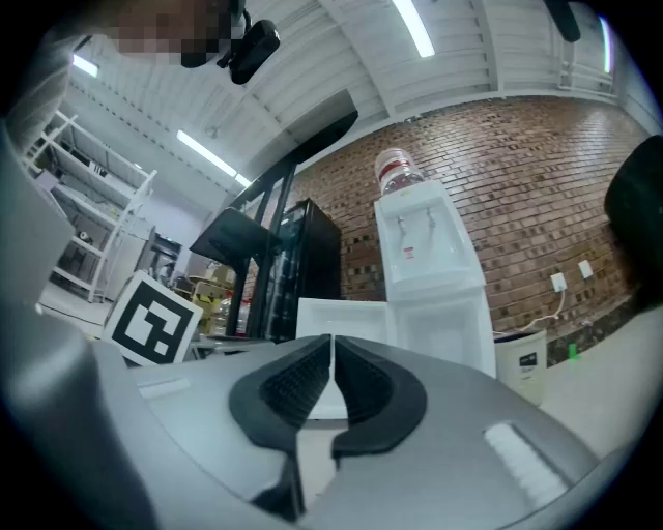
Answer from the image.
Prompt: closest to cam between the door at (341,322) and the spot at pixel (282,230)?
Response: door at (341,322)

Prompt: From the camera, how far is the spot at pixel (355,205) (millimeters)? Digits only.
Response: 1252

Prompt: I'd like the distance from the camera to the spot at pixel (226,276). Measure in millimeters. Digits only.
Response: 1668

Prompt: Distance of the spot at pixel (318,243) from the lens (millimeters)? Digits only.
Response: 901

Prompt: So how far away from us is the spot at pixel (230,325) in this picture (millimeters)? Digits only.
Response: 597

